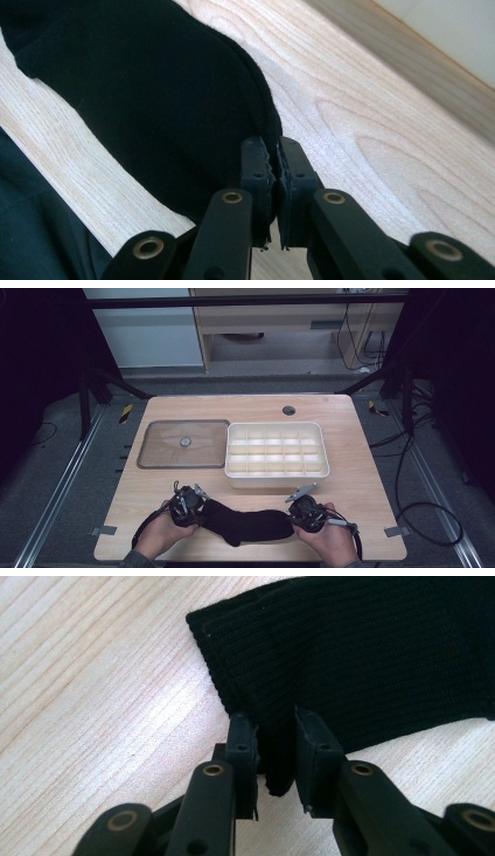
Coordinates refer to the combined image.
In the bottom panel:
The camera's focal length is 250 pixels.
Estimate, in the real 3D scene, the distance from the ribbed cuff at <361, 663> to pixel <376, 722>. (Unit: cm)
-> 2.3 centimetres
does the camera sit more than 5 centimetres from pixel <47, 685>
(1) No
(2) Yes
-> 2
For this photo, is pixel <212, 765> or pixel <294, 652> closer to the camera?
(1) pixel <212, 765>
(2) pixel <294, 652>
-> 1
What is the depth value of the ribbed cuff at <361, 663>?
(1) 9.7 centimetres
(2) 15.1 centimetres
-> 1
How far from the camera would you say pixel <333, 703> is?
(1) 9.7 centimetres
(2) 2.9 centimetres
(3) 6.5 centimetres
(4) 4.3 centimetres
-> 1
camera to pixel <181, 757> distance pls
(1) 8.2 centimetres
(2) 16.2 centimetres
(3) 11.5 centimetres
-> 3
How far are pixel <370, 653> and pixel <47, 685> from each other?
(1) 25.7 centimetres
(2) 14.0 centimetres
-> 2
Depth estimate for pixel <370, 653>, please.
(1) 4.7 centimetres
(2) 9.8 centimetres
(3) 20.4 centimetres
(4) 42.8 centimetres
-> 2
